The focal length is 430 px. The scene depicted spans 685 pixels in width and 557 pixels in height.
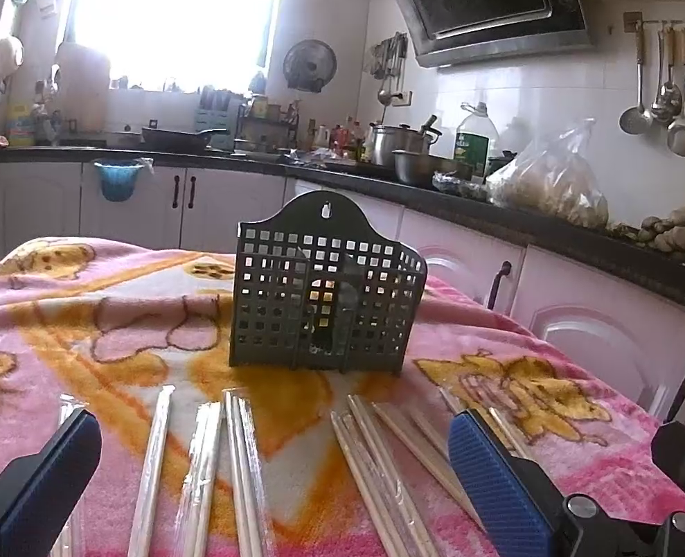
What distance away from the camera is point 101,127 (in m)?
1.760

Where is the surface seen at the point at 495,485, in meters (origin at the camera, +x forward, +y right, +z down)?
(0.085, 0.037, 0.046)

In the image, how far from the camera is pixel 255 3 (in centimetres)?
201.2

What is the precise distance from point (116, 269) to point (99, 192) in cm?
104.5

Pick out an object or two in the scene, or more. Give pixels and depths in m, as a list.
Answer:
- dark grid utensil holder (327, 300): 0.397 m
- single wrapped stick (148, 503): 0.192 m

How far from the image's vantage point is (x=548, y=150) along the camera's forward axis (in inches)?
29.88

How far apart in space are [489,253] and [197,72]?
1892 millimetres

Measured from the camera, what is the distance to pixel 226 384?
34.0 centimetres

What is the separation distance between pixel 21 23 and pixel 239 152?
136.0 cm

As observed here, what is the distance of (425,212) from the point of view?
951 mm

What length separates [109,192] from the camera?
137.3cm

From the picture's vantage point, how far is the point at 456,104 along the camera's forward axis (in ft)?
5.376

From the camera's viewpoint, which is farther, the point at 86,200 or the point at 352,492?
the point at 86,200

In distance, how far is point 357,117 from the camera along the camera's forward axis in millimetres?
2317

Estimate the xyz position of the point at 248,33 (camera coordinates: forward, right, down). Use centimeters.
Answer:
(205.0, -46.2, -136.3)

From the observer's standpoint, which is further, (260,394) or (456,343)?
(456,343)

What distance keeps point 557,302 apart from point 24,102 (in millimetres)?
2207

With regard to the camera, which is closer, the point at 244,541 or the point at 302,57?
the point at 244,541
